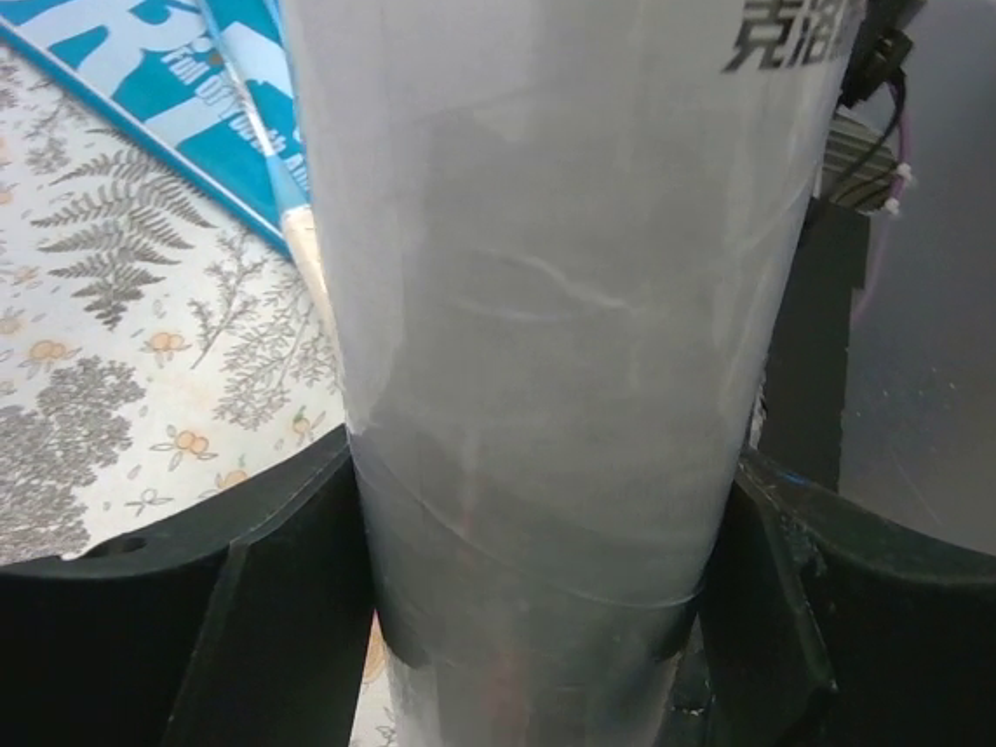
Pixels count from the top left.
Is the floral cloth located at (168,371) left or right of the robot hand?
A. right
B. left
B.
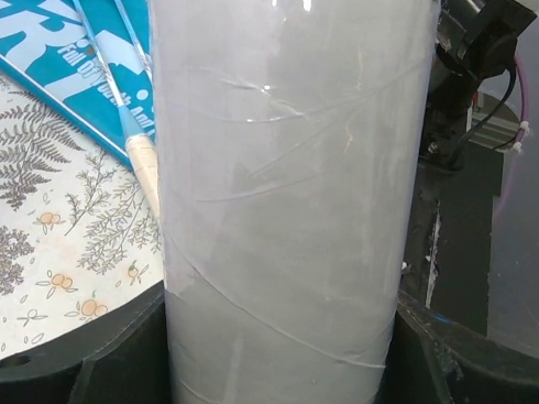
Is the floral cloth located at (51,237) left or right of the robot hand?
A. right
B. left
B.
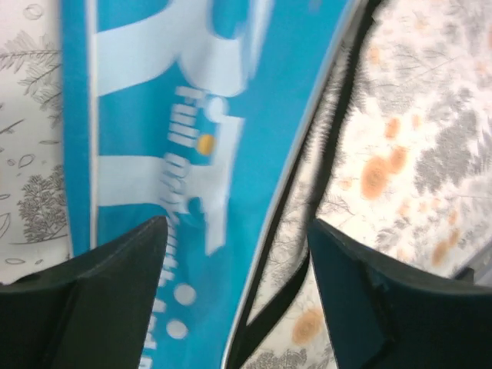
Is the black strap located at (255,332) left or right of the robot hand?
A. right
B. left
A.
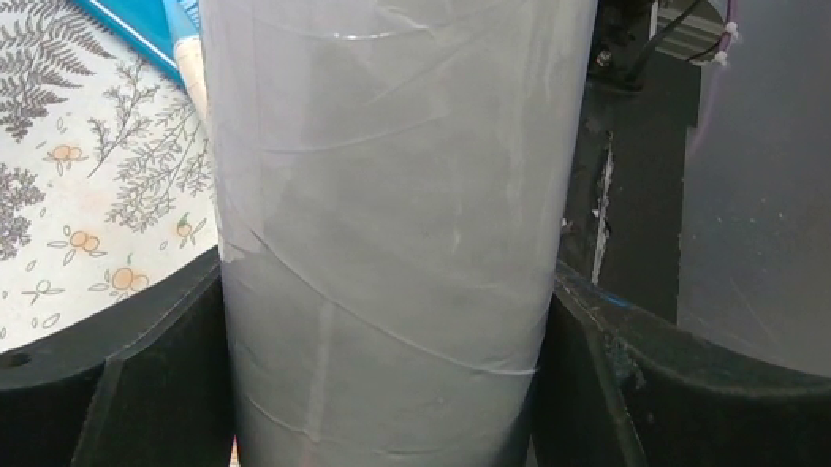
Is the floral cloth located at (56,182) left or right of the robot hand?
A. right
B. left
B.
